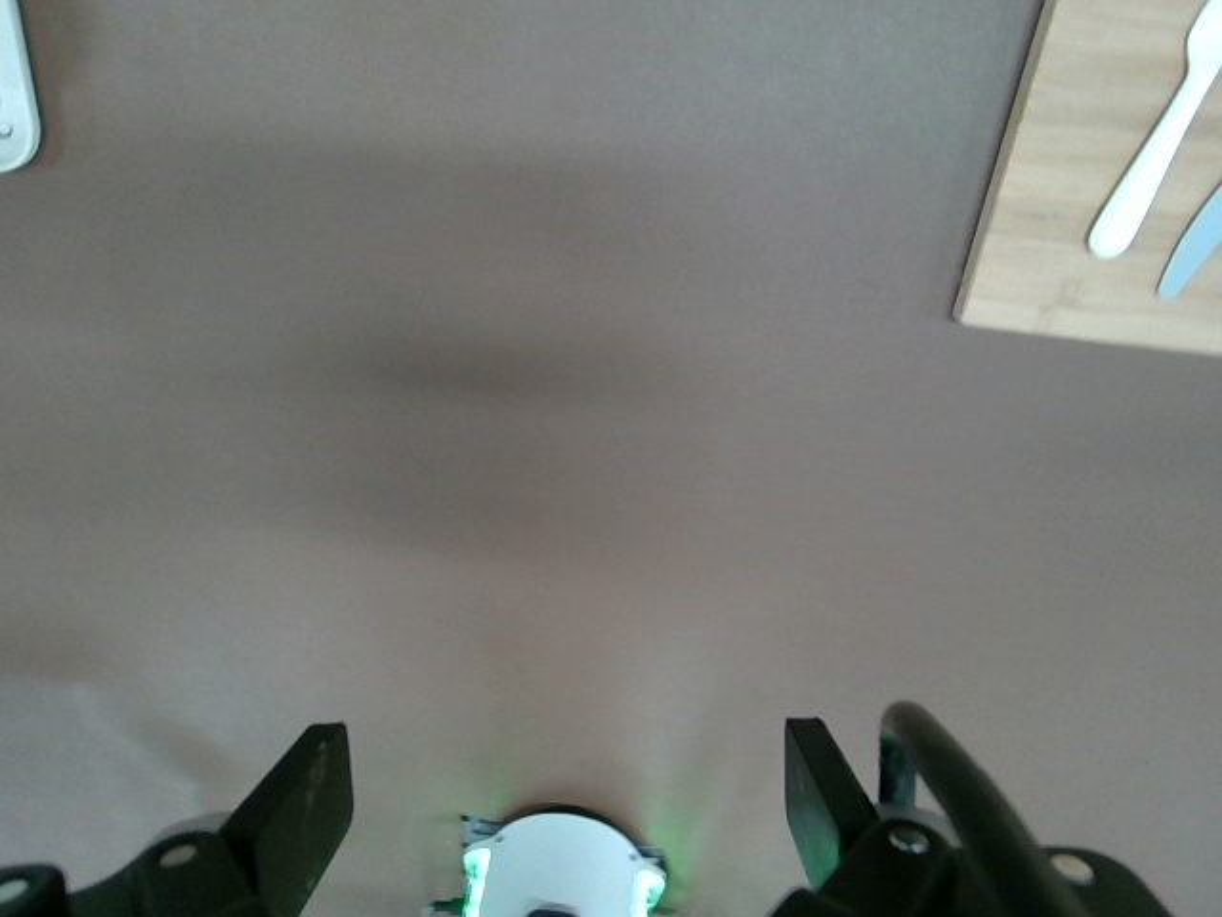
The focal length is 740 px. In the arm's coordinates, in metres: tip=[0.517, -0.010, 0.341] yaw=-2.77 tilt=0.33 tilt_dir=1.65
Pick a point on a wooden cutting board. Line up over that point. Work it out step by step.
Wooden cutting board: at (1104, 65)
Where the gripper would land: (645, 329)
Gap right in the picture: about 0.238 m
Gap up in the picture: about 0.148 m
Picture right, in the arm's axes = (cos(yaw), sin(yaw)) = (cos(-2.77), sin(-2.77)) = (-0.932, -0.363)
Picture up, in the arm's axes = (-sin(yaw), cos(yaw)) = (0.363, -0.932)
Move = gap right * picture right + gap up * picture up = 0.238 * (-0.932, -0.363) + 0.148 * (0.363, -0.932) = (-0.168, -0.224) m
Target = tip + move = (0.517, -0.010) + (-0.168, -0.224) = (0.349, -0.234) m
Length of the move = sqrt((-0.168)^2 + (-0.224)^2) = 0.280 m
Lined up before moving (within 0.02 m)? 0.280 >= 0.02, so no
